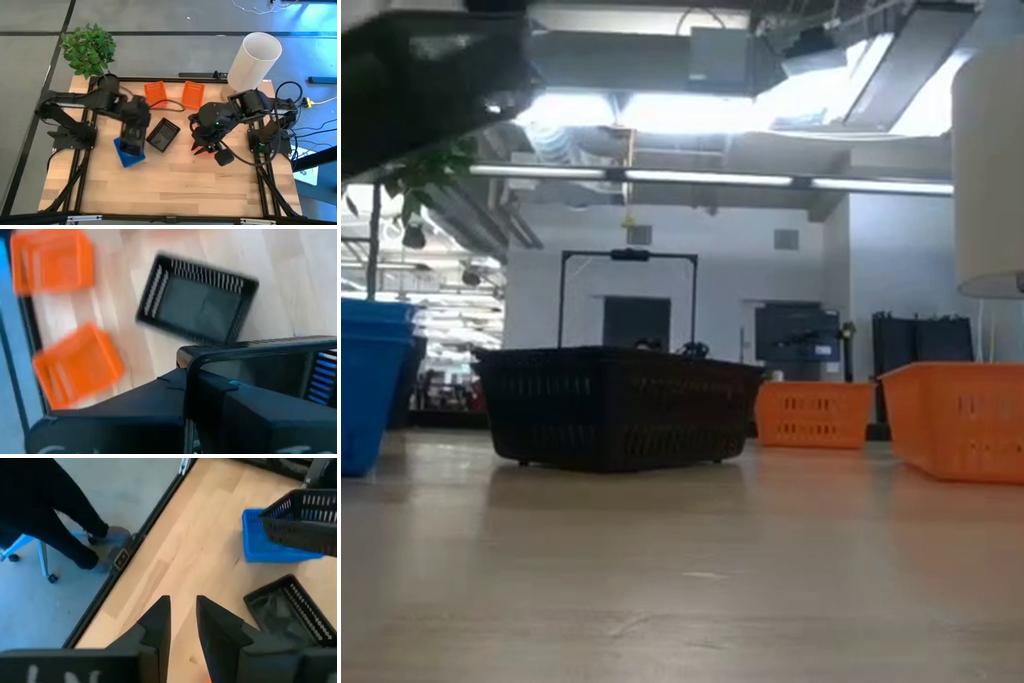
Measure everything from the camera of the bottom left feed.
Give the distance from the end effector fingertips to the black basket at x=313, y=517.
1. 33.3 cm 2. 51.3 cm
1
